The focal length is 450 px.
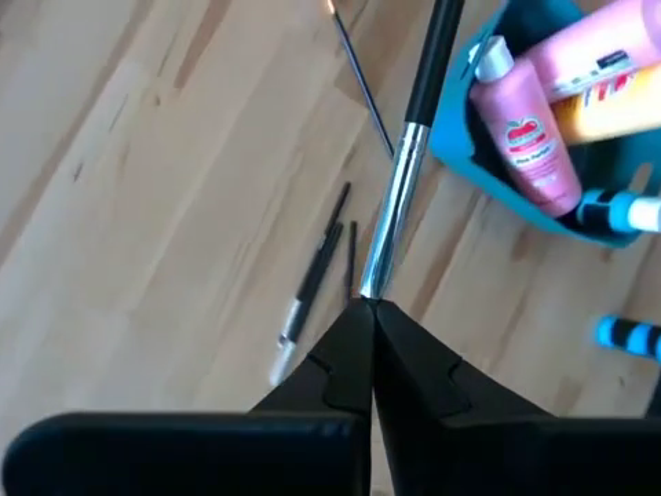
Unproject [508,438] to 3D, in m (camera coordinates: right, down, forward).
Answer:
(0.017, 0.018, 0.041)

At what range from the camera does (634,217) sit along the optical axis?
1.158ft

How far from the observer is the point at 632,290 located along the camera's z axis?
0.483m

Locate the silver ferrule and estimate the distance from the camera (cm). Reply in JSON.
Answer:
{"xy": [379, 270], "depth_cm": 11.3}

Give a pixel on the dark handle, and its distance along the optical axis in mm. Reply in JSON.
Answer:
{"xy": [438, 43], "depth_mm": 105}

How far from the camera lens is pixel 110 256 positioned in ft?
1.030

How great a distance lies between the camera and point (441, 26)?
10.5cm

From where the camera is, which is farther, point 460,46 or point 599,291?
point 599,291

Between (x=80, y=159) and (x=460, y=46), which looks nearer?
(x=80, y=159)

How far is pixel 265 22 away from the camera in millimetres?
340

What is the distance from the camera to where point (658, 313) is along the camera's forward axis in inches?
19.64

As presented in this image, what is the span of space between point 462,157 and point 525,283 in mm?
165

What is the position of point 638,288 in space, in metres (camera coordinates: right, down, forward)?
(0.339, 0.045, 0.486)

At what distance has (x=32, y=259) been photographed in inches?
11.74

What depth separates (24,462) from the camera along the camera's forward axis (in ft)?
0.113

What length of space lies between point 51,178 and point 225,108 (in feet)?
0.422

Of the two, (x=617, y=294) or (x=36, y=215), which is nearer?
(x=36, y=215)

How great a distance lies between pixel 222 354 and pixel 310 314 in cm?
7.6

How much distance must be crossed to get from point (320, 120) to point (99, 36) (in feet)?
0.542
